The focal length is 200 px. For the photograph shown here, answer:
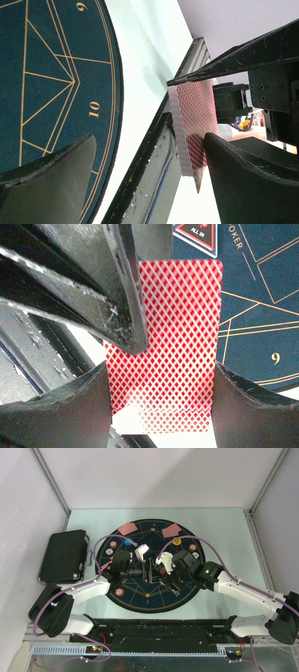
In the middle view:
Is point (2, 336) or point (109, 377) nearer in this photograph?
point (109, 377)

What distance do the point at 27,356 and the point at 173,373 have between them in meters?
0.276

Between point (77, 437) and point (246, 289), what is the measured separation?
0.287 metres

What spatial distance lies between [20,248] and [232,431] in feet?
0.255

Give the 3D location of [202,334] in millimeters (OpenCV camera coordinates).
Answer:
(28, -1, 106)

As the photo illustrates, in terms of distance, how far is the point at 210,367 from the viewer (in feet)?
0.365

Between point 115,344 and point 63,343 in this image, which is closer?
point 115,344

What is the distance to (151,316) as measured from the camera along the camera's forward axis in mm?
105

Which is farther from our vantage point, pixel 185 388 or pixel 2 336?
pixel 2 336

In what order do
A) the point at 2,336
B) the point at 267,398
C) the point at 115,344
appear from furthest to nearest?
the point at 2,336
the point at 115,344
the point at 267,398

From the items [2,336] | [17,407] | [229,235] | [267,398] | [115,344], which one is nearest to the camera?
[17,407]

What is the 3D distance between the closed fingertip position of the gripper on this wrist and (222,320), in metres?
0.164

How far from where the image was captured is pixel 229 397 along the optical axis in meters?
0.087

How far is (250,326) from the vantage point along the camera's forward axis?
27.6 centimetres

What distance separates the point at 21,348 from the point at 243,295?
0.325m

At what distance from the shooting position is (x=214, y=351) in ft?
0.355

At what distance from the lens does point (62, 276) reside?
74 mm

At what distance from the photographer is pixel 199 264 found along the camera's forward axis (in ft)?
0.312

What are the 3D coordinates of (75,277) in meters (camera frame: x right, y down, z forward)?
(-0.027, -0.022, 0.075)

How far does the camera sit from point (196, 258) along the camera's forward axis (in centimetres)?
26.2

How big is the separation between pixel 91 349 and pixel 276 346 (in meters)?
0.269

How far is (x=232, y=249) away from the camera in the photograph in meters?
0.257

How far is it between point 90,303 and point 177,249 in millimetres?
213

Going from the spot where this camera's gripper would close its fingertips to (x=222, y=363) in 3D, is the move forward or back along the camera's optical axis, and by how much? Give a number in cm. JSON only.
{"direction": "forward", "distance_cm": 13.9}

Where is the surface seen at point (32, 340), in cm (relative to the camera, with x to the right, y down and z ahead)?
(-16.8, 0.7, 29.9)

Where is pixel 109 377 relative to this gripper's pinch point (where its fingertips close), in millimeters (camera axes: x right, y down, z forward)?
(-31, 6, -32)

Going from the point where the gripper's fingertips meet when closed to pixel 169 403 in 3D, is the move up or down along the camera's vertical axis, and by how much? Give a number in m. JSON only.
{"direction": "down", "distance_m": 0.022}
